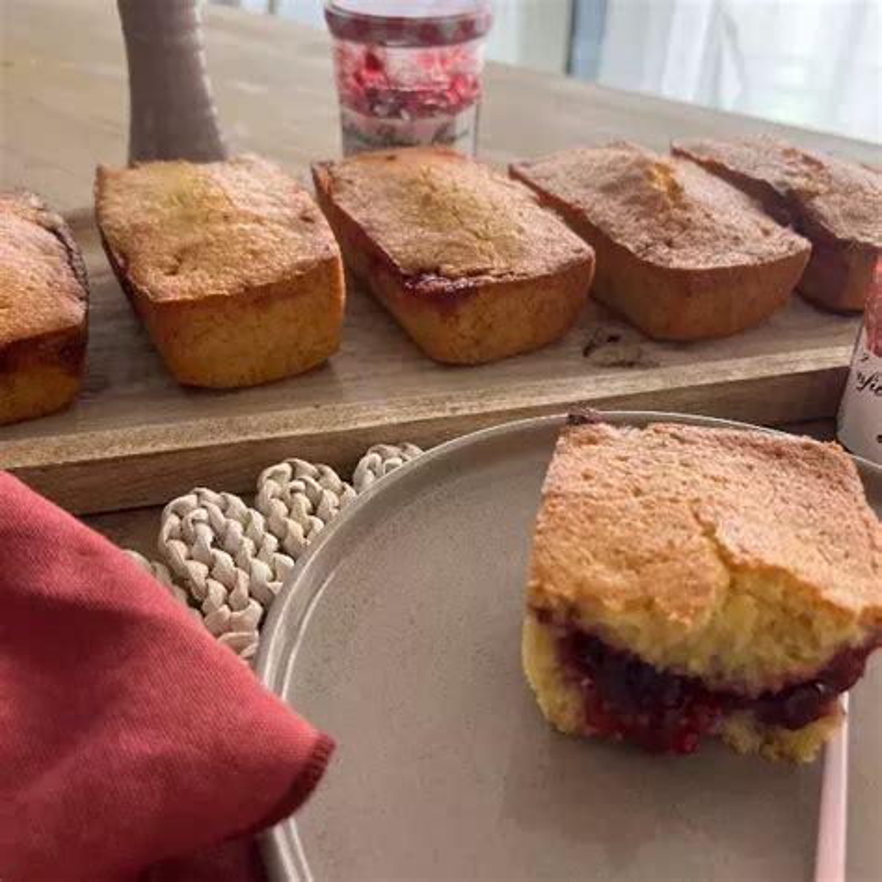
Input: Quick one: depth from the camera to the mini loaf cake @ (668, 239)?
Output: 457 mm
